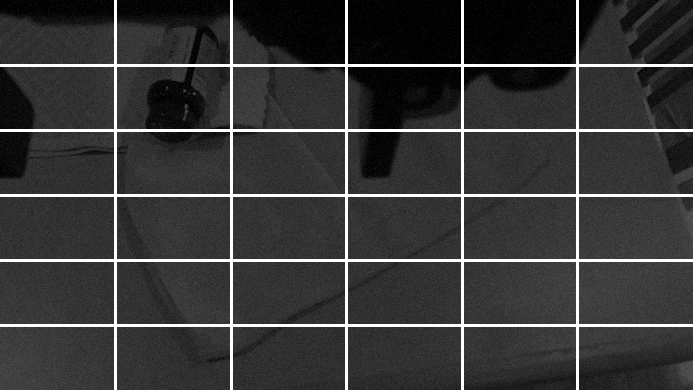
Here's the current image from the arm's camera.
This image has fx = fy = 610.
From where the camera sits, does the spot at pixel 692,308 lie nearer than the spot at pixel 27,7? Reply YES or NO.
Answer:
NO
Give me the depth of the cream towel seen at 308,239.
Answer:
~533 mm
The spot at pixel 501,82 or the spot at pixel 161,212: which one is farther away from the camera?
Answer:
the spot at pixel 161,212
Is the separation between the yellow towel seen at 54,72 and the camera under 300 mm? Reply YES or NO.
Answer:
NO
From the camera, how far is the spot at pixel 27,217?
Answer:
~518 mm
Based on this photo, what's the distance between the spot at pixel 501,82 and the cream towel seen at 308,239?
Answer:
~428 mm
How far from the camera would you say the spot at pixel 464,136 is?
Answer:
~588 mm
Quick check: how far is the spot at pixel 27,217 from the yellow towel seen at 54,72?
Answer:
~148 mm
